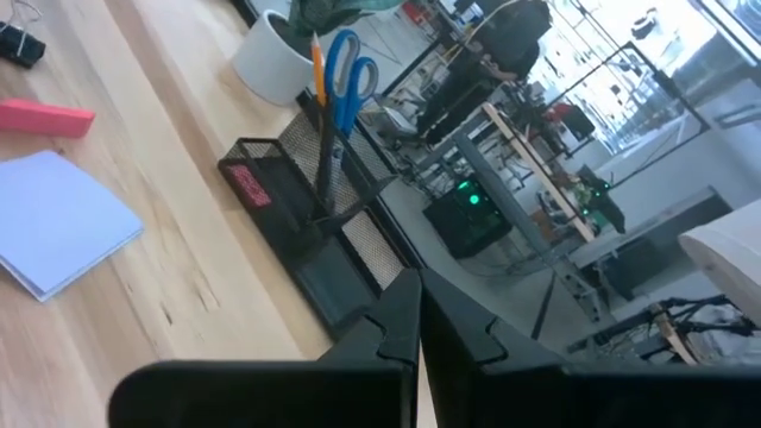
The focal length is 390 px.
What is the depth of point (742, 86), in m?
3.104
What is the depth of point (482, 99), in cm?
314.5
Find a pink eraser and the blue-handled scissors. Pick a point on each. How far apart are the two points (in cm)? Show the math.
Pink eraser: at (27, 117), depth ≈ 23.8 cm
Blue-handled scissors: at (347, 64), depth ≈ 36.9 cm
Gap in the image plane ≈ 20.6 cm
Depth gap = 36.9 - 23.8 = 13.1 cm
Total distance = √(gap in the image plane² + depth gap²) = √(20.6² + 13.1²) = 24.4 cm
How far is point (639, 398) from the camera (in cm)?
3.6
